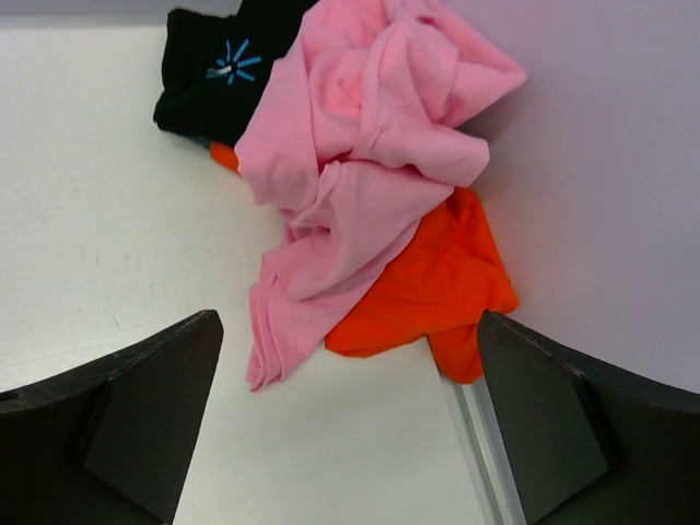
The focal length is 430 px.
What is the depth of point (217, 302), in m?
0.369
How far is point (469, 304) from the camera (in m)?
0.368
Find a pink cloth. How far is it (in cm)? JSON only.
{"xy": [351, 144], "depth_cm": 26.8}
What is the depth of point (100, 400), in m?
0.080
